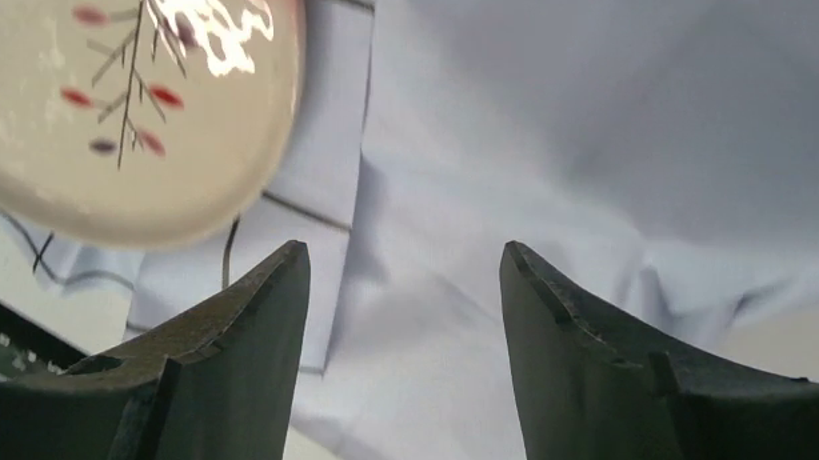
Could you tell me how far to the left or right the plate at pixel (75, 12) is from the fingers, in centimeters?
Left 11 cm.

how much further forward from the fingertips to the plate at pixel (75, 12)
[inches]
3 in.

